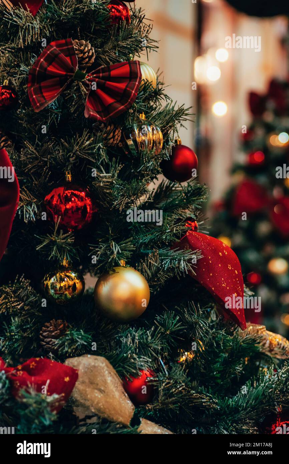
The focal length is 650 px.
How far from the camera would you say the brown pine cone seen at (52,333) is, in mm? About 917 mm.
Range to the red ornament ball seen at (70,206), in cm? Close to 91.0 cm.
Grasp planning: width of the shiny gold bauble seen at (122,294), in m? About 0.078 m, judging by the image.
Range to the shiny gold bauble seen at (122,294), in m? It's 0.906 m away.
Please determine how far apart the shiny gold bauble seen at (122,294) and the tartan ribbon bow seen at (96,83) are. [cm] About 30.1 cm apart.
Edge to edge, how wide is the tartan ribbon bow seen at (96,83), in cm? Around 15.3 cm across.
